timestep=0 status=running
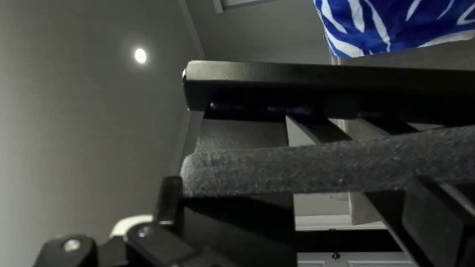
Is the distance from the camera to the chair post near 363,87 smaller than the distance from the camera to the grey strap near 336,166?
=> no
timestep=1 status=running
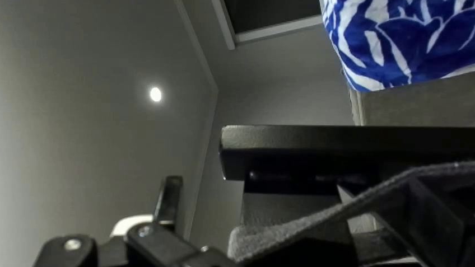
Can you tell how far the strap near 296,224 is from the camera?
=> approximately 0.19 m
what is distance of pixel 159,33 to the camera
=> approximately 4.06 m
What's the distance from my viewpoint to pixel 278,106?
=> approximately 4.66 m
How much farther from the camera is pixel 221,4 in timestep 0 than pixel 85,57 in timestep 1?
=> 1.80 m
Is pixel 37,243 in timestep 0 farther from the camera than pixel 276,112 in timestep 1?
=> no
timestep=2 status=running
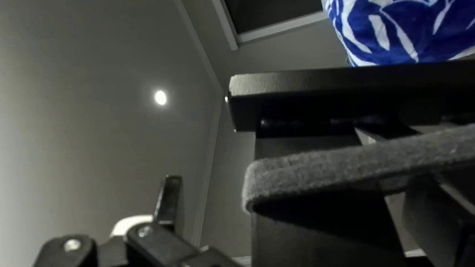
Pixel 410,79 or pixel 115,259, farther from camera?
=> pixel 410,79
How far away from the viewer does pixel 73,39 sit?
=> approximately 2.76 m
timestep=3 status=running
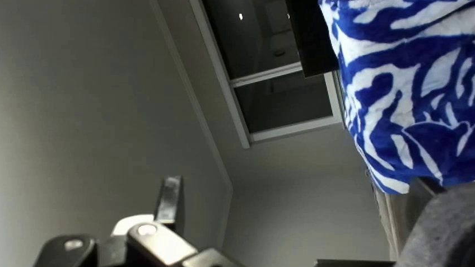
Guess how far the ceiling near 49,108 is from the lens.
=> approximately 2.46 m
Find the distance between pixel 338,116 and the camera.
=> approximately 4.64 m
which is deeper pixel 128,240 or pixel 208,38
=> pixel 208,38
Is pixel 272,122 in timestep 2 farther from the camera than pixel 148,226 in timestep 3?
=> yes
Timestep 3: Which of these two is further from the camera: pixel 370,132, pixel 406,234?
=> pixel 406,234
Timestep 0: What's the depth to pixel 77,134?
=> approximately 2.74 m
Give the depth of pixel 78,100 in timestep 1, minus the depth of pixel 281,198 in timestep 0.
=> 2.53 m
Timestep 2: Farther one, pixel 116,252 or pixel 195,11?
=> pixel 195,11
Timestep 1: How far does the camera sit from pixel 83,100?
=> approximately 2.76 m
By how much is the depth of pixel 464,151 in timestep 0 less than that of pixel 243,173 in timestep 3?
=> 4.83 m
